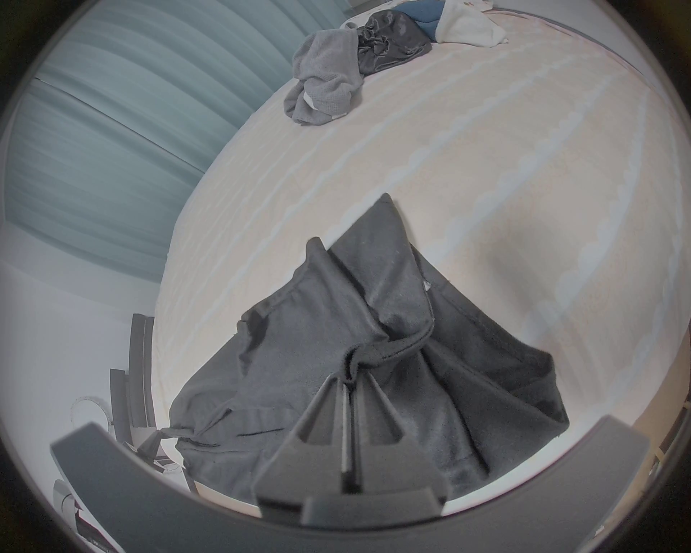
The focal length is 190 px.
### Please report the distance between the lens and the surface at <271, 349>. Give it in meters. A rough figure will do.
The estimated depth of the surface at <271, 349> from the camera is 0.17 meters.

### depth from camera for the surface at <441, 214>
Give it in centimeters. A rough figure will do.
The surface at <441, 214> is at a depth of 12 centimeters.

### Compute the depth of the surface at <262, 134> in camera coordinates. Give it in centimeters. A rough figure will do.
From where the picture was taken, the surface at <262, 134> is about 42 centimeters away.

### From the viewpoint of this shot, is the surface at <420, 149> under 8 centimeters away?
No

